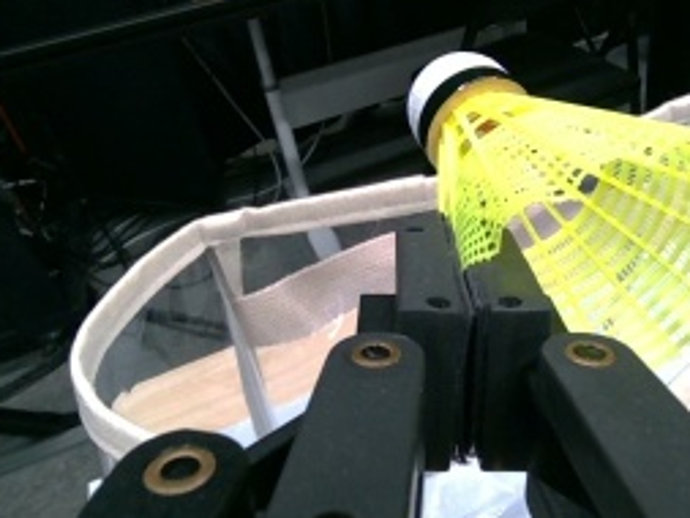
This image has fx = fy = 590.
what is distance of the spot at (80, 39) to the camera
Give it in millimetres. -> 921 millimetres.
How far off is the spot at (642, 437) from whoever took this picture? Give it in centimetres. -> 5.7 centimetres.
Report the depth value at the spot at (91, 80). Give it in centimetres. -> 157.3 centimetres.
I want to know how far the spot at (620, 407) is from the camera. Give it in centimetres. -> 6.2 centimetres.
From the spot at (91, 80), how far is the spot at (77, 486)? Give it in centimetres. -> 97.6 centimetres.
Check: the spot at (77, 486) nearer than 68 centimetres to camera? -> No.
